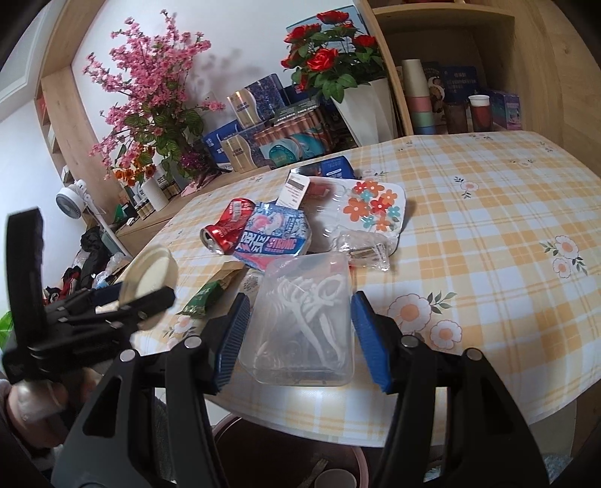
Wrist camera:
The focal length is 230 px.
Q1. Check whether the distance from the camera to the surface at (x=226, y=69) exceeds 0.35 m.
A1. Yep

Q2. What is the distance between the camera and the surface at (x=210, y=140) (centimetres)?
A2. 98.8 cm, roughly.

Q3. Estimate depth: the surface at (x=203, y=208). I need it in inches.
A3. 25.3 in from the camera.

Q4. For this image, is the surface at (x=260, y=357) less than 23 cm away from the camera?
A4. Yep

